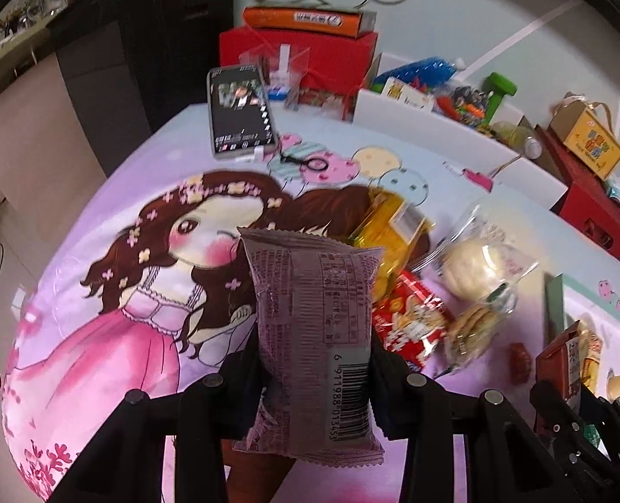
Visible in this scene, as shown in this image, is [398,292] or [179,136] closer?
[398,292]

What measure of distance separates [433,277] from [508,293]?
0.07m

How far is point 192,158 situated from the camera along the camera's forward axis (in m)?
0.28

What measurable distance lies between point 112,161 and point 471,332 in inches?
30.94

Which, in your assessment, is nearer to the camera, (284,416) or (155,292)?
(284,416)

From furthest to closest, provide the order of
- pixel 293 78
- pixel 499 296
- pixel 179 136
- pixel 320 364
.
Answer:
pixel 293 78, pixel 179 136, pixel 499 296, pixel 320 364

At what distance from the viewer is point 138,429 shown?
49 mm

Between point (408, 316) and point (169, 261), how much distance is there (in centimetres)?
19.3

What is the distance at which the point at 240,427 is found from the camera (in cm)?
6.1

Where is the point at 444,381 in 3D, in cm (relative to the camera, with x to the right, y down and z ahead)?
(10.6, 10.1, 17.3)

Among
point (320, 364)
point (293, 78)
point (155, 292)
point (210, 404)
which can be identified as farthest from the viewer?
point (293, 78)

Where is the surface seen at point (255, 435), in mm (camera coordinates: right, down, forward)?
(-21, 69, 82)

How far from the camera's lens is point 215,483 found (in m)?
0.04

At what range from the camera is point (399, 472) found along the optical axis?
5.34 inches

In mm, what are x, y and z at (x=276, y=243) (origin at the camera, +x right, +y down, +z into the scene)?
(-13, -3, 106)

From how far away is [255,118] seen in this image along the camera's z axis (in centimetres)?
29.4

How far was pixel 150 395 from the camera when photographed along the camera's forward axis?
151 mm

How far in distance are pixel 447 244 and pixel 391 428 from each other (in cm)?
19.2

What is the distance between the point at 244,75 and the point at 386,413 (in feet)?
1.30

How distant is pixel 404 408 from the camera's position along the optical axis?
0.213 ft

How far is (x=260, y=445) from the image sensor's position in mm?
81

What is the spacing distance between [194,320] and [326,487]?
15.8 centimetres
